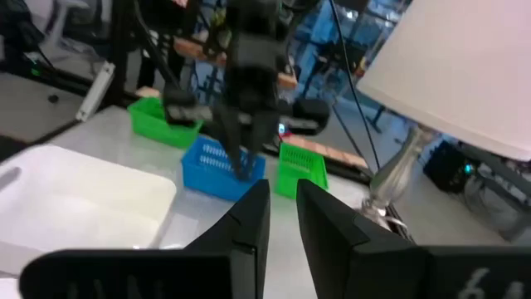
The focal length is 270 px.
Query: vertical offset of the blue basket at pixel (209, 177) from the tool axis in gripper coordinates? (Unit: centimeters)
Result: down by 16.3 cm
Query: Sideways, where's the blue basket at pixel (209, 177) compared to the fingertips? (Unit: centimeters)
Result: left by 11.2 cm
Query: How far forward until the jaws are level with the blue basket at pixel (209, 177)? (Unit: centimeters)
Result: 34.7 cm
